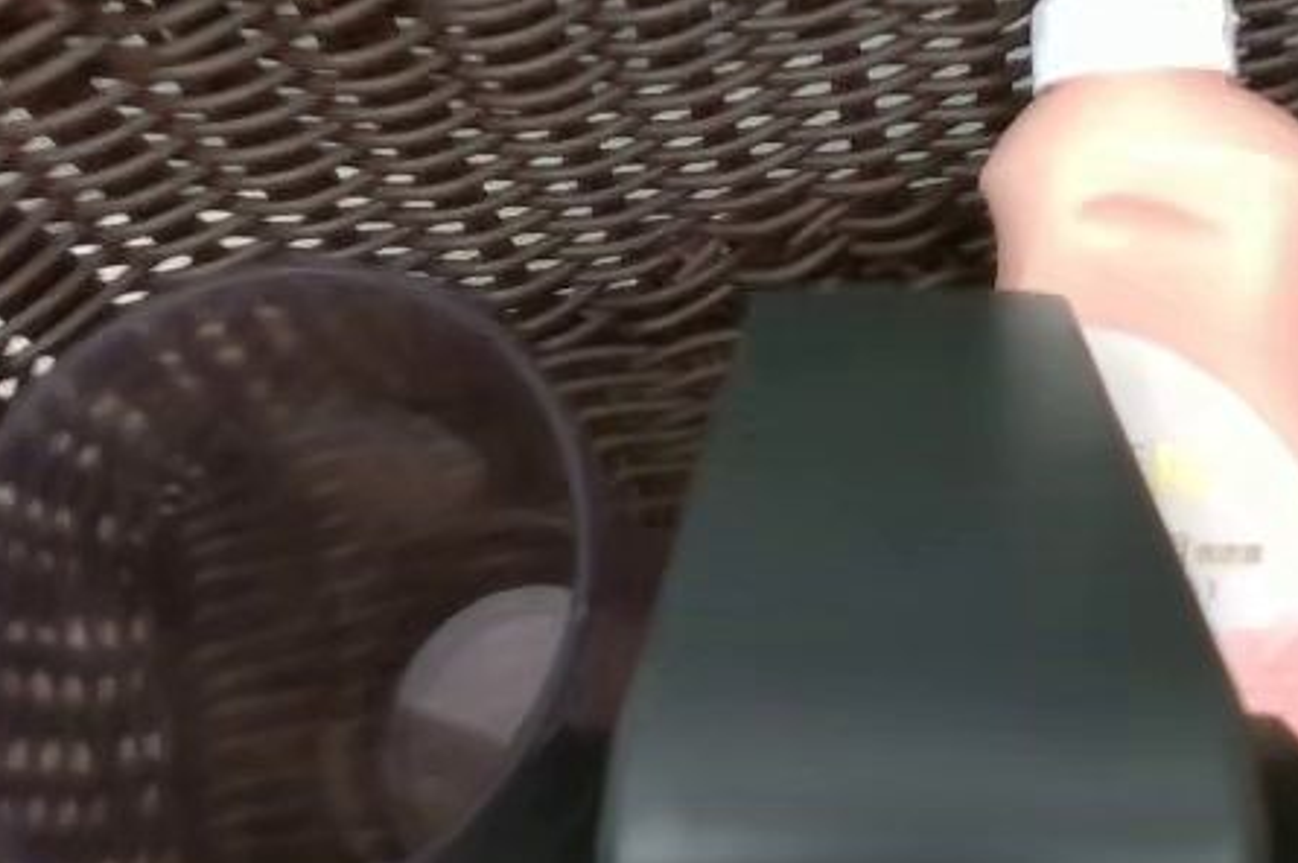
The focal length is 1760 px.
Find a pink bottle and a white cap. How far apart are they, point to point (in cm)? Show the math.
Pink bottle: at (1162, 196), depth ≈ 23.5 cm
White cap: at (1124, 7), depth ≈ 24.5 cm
Gap across the image ≈ 2.7 cm
Depth gap = 24.5 − 23.5 = 1.0 cm
Straight-line distance = √(gap across the image² + depth gap²) = √(2.7² + 1.0²) = 2.9 cm
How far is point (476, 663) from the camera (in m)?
0.27
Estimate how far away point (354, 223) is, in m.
0.27
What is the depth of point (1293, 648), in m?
0.23
